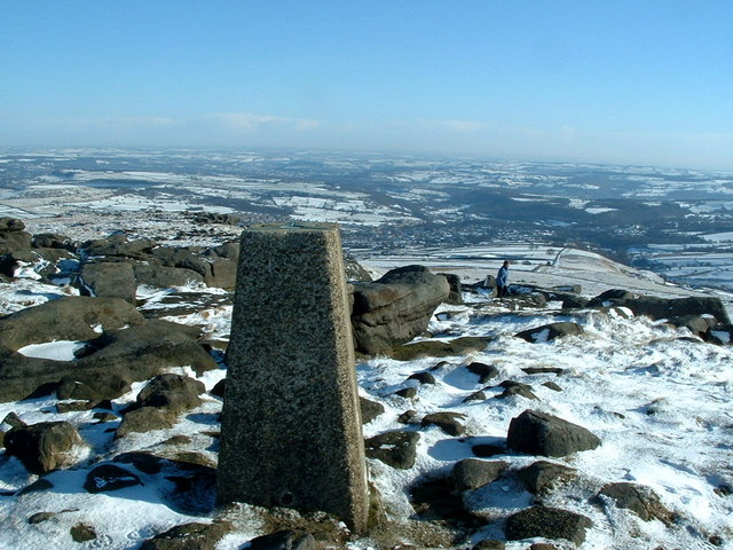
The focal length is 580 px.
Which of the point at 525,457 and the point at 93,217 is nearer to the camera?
the point at 525,457

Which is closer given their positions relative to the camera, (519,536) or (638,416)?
(519,536)

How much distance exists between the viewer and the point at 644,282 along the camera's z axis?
173ft

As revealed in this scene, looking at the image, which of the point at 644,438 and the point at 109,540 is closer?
the point at 109,540

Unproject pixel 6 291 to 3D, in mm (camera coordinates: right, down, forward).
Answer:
(-9226, 425, 14859)

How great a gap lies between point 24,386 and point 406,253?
57227 millimetres

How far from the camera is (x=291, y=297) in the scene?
5.46m

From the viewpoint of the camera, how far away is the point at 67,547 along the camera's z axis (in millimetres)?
4941

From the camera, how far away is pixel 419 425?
817 cm

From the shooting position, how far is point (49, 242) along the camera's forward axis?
78.9 ft

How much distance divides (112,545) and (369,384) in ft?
19.5

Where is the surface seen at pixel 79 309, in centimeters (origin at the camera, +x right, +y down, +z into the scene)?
(-566, 69, 1145)

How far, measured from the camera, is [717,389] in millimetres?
11047

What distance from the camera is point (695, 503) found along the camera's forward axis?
6.27 meters

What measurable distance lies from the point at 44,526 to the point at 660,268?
72.9m

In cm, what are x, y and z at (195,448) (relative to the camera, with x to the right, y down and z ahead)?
(-206, 209, 700)

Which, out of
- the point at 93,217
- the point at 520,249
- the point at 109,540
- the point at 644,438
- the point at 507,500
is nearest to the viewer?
the point at 109,540

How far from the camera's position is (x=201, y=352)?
33.8 ft

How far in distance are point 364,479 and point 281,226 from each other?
264cm

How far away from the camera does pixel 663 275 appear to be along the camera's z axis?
62031mm

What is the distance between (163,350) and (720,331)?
14.1m

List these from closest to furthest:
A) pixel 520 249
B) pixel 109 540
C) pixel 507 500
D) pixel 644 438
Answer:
pixel 109 540 < pixel 507 500 < pixel 644 438 < pixel 520 249

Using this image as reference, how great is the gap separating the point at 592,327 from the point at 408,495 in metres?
10.1
